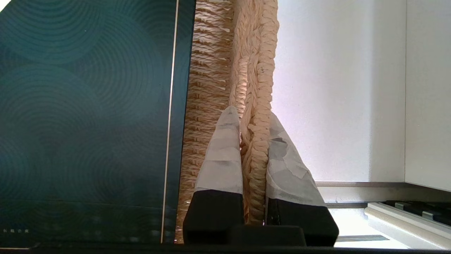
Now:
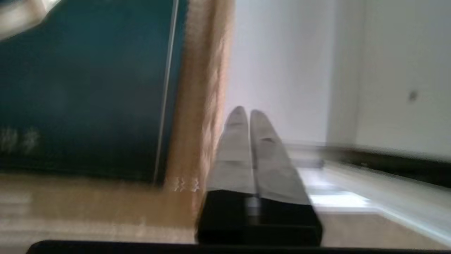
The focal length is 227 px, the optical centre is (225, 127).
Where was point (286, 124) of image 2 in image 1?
[321, 160]
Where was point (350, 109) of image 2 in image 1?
[395, 140]
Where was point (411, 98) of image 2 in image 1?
out of view
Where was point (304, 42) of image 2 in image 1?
[339, 63]
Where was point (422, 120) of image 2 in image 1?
out of view
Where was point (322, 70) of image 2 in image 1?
[361, 95]
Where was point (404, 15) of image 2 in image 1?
out of view
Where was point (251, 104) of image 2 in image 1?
hidden
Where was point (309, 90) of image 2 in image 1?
[347, 119]
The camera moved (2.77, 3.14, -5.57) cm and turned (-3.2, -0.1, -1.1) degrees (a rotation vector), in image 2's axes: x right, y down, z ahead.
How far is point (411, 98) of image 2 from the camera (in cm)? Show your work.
Match in image 1: out of view, so can't triangulate
Depth by eye ≈ 25.0 cm
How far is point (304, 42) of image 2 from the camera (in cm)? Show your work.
Match in image 1: (339, 63)
Lens distortion: small
Without the rotation = (339, 63) rotated by (3.2, 0.1, 1.1) degrees = (343, 51)
Parallax in x = 343 - 304 = 39 px
Pixels from centre = 343 - 225 = 118 px
Depth = (focal length · move right - pixels from centre · move ahead) / parallax = (227 · 2.77 - 118 · (-5.57)) / 39 = (628.79 - (-657.26)) / 39 = 1286.05 / 39 = 33.0 cm
